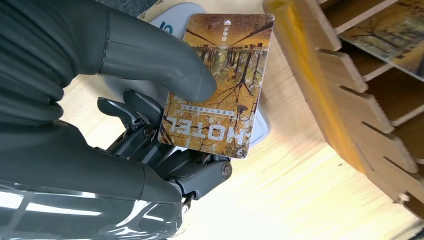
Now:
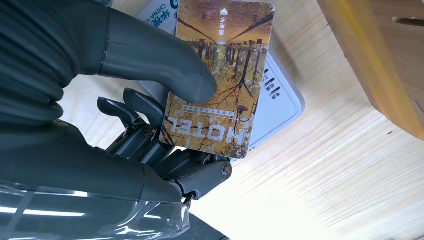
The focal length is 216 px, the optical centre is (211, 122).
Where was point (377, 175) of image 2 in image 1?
[331, 201]
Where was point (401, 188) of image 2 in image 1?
[349, 213]
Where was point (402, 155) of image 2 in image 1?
[349, 184]
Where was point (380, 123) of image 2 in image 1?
[332, 156]
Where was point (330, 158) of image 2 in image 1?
[293, 185]
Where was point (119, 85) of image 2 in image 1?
hidden
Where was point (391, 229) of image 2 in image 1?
out of view
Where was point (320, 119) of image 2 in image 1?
[285, 151]
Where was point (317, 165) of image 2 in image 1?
[282, 192]
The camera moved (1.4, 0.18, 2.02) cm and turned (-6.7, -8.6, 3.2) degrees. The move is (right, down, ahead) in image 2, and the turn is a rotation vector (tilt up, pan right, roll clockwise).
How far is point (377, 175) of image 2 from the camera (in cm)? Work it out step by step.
Same point in image 1: (331, 201)
Lens distortion: small
Corrected for the turn = (331, 201) rotated by (6.7, 8.6, -3.2) degrees = (376, 172)
Disparity in y = 172 − 175 = -3 px, too small to triangulate
Depth by eye ≈ 22.2 cm
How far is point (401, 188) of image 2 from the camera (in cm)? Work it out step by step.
Same point in image 1: (349, 213)
Lens distortion: small
Corrected for the turn = (349, 213) rotated by (6.7, 8.6, -3.2) degrees = (397, 184)
Disparity in x = 397 − 401 = -4 px, too small to triangulate
Depth by eye ≈ 23.0 cm
